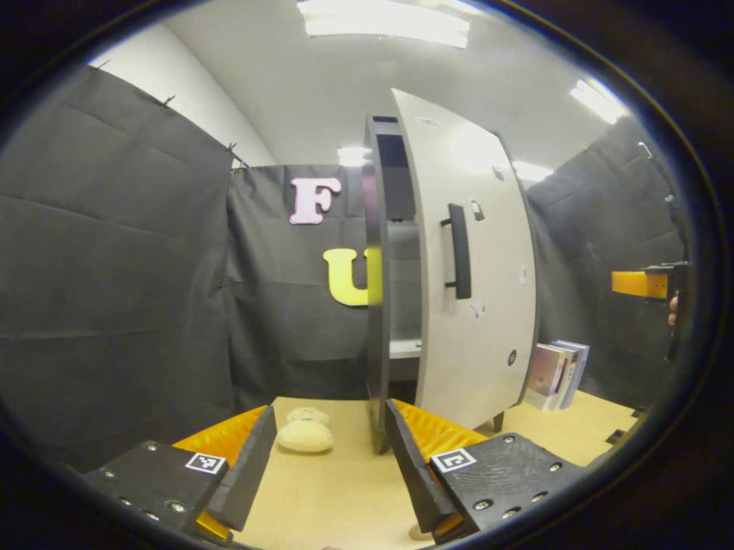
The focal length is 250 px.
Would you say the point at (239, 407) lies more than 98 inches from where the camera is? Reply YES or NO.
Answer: NO
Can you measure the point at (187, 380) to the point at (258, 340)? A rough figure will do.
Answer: approx. 17 inches
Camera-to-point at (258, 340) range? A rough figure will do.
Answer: approx. 42 inches
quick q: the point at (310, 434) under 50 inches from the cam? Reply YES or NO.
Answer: YES
